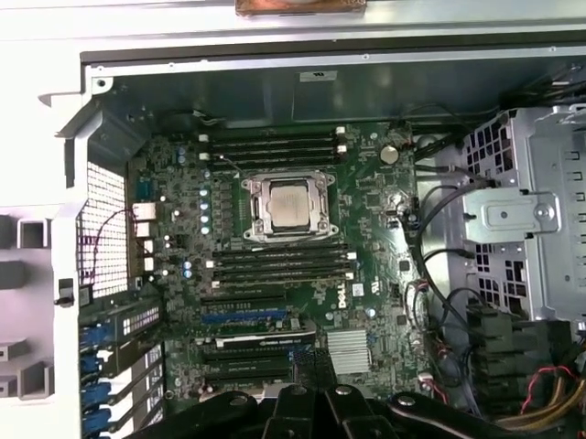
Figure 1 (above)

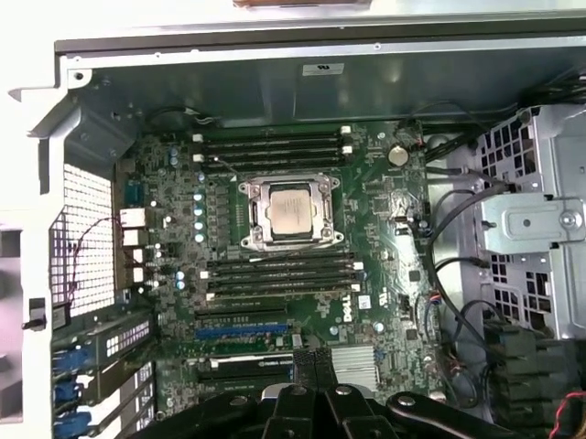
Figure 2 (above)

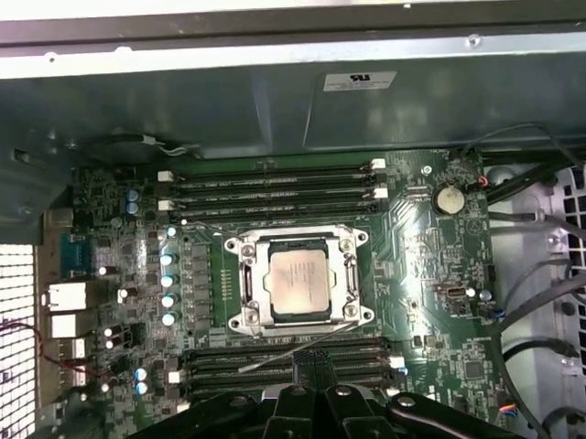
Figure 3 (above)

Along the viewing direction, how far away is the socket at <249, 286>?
255 mm.
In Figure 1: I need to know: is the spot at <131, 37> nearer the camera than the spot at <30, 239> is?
No.
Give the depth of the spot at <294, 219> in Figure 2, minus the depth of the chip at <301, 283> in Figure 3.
109 mm.
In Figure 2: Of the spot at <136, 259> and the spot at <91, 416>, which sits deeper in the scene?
The spot at <136, 259>.
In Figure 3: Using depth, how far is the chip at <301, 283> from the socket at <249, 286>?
37 mm.
